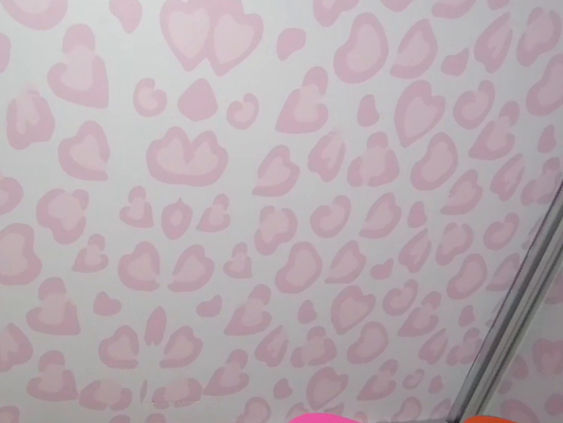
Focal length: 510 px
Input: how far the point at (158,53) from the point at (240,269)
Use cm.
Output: roughly 28.1 centimetres
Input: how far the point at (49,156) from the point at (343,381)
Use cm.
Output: roughly 57.5 centimetres
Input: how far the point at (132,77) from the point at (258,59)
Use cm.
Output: roughly 15.0 centimetres
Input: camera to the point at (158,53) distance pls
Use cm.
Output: roughly 54.9 centimetres
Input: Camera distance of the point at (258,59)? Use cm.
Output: roughly 61.4 centimetres
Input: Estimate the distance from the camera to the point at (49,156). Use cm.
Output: roughly 51.0 centimetres
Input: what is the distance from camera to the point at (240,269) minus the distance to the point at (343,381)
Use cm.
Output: roughly -16.8 centimetres
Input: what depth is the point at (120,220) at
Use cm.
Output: roughly 57.7 centimetres
